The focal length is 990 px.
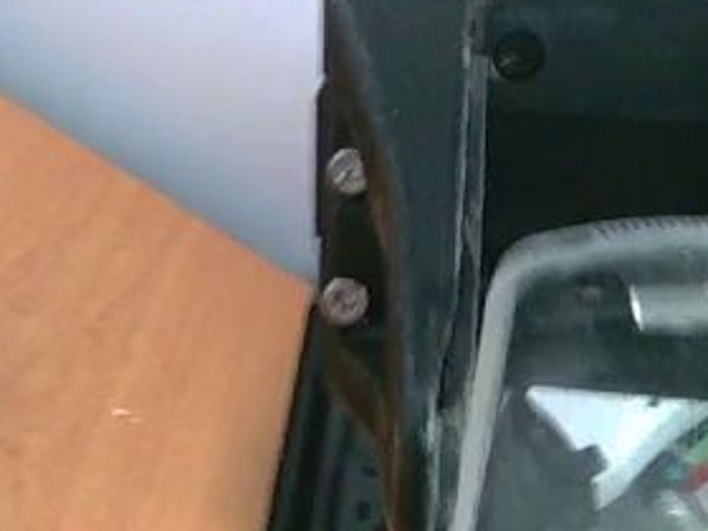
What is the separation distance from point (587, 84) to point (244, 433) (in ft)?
1.469

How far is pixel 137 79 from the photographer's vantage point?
0.711 meters

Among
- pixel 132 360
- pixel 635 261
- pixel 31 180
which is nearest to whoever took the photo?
pixel 635 261

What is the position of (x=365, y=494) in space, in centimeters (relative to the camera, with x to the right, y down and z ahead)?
(0.7, 13.4, 58.3)

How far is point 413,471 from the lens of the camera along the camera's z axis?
9.2 cm

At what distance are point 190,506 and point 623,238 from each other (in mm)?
437

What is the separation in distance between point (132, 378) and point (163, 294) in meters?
0.086

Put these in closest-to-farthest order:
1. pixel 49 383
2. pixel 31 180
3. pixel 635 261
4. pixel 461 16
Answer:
1. pixel 635 261
2. pixel 461 16
3. pixel 49 383
4. pixel 31 180

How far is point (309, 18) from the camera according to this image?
2.235 feet

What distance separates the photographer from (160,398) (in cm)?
54.6

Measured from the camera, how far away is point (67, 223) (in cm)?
61.2

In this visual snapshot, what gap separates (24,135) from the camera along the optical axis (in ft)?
2.156

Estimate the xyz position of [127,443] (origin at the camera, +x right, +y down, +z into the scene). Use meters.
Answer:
(-0.115, 0.091, 0.507)

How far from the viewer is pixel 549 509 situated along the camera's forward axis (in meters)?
0.103

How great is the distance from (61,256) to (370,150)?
1.631ft

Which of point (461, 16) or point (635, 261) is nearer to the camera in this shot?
point (635, 261)

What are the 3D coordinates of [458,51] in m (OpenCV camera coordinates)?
(0.013, -0.027, 0.126)

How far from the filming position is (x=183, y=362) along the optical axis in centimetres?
58.1

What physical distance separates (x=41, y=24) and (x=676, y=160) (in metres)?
0.629

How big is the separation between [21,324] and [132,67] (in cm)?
25.3

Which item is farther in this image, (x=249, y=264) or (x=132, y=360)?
(x=249, y=264)

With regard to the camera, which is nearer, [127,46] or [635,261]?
[635,261]

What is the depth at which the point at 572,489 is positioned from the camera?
0.335ft
